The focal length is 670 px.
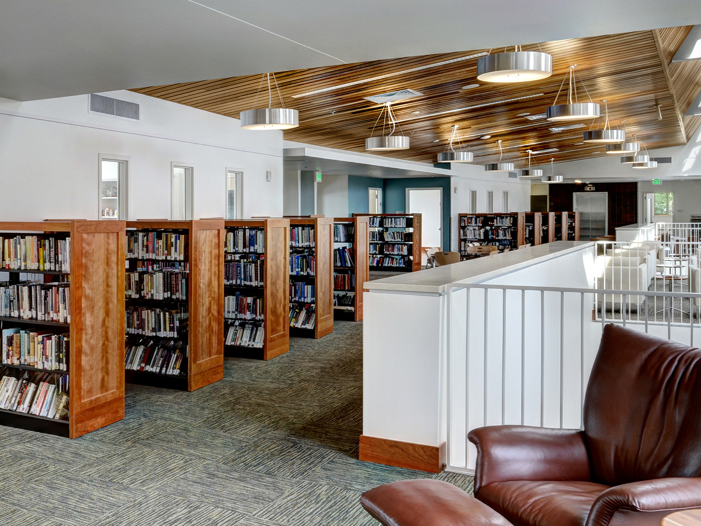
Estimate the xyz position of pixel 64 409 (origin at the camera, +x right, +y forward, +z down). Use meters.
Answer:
(-2.14, 4.81, 1.10)

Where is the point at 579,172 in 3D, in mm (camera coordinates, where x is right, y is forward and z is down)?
(8649, 26476, -3439)

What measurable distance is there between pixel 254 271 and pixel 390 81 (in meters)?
3.97

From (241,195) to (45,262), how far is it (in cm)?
624

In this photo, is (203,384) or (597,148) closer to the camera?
(203,384)

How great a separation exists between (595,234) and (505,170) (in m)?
13.3

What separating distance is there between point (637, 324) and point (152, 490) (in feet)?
20.3

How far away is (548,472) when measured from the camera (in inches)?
114

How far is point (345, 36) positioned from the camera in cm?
447

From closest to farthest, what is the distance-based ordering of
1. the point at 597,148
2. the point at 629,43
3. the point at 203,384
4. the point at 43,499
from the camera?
1. the point at 43,499
2. the point at 203,384
3. the point at 629,43
4. the point at 597,148

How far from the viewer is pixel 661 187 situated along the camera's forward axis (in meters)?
27.7

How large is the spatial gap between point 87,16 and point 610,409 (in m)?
3.51

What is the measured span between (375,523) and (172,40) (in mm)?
3283

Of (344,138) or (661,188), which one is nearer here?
(344,138)

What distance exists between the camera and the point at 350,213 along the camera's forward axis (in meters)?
19.7

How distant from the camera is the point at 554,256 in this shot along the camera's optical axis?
25.6ft

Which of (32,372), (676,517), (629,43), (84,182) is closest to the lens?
(676,517)

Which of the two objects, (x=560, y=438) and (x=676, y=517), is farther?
(x=560, y=438)

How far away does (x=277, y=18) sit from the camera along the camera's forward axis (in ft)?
13.1

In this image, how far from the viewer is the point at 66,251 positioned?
4740 millimetres

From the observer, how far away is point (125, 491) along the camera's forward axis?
3801mm

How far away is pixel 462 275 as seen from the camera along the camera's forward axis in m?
4.70

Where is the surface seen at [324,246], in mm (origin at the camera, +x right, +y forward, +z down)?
(-353, 8966, -216)
